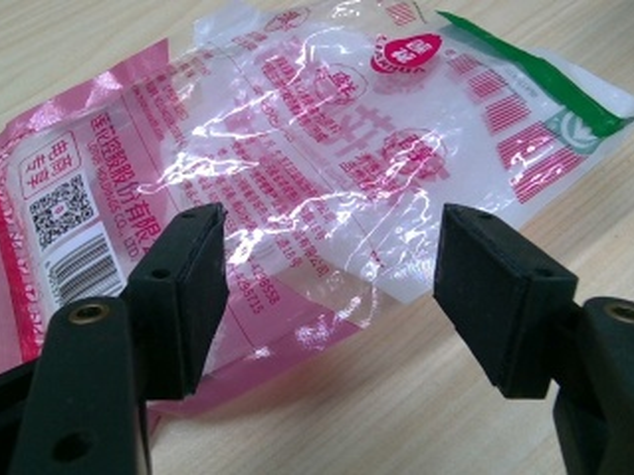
**Which of these is closer to the viewer: pixel (161, 153) or pixel (195, 313)?**
Pixel (195, 313)

**Depth reading at pixel (335, 446)? Report lengths in cm. Roughly is fine.**
Around 13 centimeters

**I'm trying to figure out if pixel (155, 331) or pixel (486, 117) is closer to the camera. Which?**
Pixel (155, 331)

**Let me know the depth of pixel (159, 119). Report lengths in cm. Roughly is fine.**
Around 16 centimeters

**How far off is pixel (323, 171) from whoever took this picture? Report lengths in cm. Roughly is fine.**
Around 14 centimeters

**What is the direct line distance between pixel (335, 446) and pixel (155, 331)? Report lengths in cm. Roughly is fine.**
Around 8 centimeters

